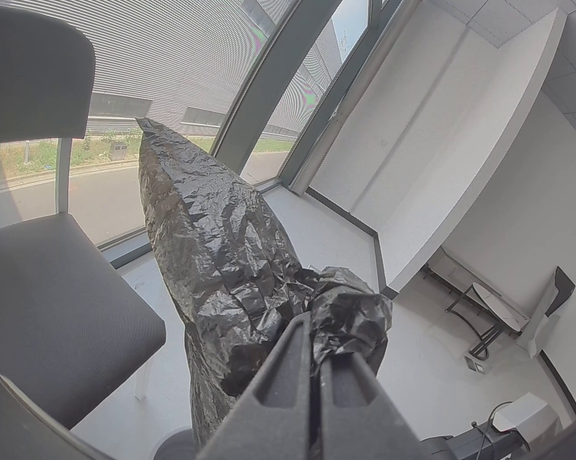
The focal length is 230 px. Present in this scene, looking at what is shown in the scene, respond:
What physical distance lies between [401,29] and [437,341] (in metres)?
3.10

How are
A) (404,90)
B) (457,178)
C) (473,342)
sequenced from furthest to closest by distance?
(404,90)
(473,342)
(457,178)

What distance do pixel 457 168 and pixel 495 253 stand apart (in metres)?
1.58

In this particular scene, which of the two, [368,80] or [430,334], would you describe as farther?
[368,80]

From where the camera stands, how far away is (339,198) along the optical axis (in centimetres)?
285.9

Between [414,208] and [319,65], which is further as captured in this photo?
[414,208]

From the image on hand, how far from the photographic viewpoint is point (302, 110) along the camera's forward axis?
1.95 m

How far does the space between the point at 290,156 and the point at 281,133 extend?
2.177 feet

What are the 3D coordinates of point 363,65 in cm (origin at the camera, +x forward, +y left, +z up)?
(193.2, -77.4, 170.7)

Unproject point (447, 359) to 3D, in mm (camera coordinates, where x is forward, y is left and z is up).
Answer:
(1417, -1185, -1041)

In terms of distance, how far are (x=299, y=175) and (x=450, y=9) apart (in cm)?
287.3

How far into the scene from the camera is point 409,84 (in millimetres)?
2101

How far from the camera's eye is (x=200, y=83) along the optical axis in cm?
74.8

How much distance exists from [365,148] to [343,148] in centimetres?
26.5

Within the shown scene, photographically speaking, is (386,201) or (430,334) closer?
(430,334)

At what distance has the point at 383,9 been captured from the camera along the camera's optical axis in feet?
5.29

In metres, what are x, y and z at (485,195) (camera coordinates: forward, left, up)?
(2.077, -2.287, 0.342)

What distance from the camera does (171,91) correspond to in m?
0.66

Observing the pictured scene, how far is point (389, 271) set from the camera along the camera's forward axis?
1.87 meters

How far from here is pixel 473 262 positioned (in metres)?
2.37

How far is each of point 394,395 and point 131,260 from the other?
140.4 centimetres

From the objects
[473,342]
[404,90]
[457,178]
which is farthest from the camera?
[404,90]

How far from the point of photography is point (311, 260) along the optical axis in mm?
1703
